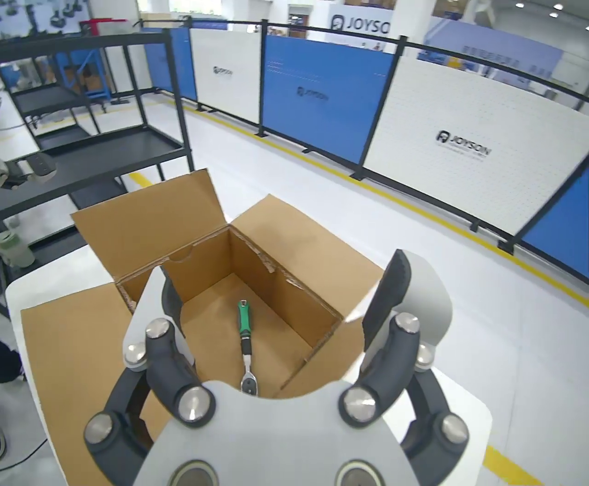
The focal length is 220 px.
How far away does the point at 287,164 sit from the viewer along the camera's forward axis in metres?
2.38

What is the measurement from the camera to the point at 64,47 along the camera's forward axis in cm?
46.0

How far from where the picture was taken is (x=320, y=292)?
0.37 meters

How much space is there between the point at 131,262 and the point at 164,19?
4.47m

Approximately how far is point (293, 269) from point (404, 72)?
88.09 inches

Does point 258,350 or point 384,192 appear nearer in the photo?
point 258,350

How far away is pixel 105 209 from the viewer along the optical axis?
0.34 meters

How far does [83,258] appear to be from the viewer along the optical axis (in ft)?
1.93

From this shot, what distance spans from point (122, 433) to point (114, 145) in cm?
107.0

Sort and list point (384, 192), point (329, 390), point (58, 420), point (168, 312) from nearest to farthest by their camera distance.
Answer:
point (329, 390), point (168, 312), point (58, 420), point (384, 192)

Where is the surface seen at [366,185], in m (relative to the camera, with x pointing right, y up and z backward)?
(0.867, 0.645, -2.260)

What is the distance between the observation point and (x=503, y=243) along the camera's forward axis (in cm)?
182.2

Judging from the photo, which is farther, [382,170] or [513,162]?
[382,170]

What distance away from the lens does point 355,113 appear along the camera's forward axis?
210.4cm

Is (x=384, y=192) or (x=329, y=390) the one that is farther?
(x=384, y=192)

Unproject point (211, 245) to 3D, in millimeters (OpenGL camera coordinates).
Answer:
(-146, 4, -456)

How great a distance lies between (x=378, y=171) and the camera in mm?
2251

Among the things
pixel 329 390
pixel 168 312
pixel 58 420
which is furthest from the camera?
pixel 58 420

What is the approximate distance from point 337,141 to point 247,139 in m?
1.14

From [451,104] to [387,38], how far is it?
2.577 ft

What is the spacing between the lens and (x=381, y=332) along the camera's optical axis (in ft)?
0.28

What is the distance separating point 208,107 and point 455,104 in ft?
10.30

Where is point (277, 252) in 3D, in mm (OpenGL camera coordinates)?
(-12, -11, -420)
